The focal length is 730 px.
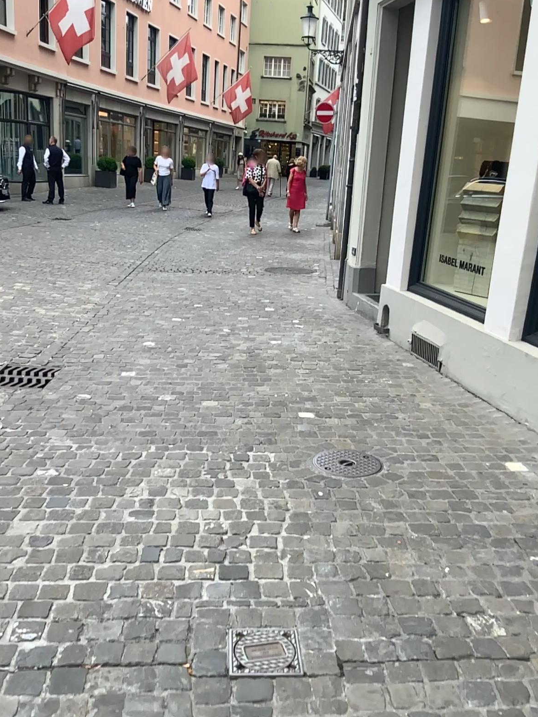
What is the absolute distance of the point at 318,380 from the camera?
15.9 ft

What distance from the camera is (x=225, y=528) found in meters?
2.80

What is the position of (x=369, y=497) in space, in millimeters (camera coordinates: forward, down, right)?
(3119, 596, 432)

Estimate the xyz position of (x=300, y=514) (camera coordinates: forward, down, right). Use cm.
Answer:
(294, 63, 13)

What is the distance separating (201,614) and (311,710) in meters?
0.52

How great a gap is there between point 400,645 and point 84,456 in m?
1.87

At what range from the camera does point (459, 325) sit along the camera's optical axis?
4.79m

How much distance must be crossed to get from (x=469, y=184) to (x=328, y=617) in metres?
3.42

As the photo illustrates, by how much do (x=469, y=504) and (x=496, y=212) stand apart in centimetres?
208

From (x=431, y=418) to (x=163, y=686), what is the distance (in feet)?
8.59

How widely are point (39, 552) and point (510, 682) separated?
1.60 meters

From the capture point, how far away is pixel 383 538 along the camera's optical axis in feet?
9.05

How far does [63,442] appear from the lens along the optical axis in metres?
3.61

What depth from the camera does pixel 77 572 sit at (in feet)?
8.02

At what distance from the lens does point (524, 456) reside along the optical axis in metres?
3.67

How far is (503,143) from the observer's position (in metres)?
4.36

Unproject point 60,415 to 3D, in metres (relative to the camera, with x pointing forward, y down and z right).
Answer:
(4.00, 0.31, -1.14)

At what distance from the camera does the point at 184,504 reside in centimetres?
299
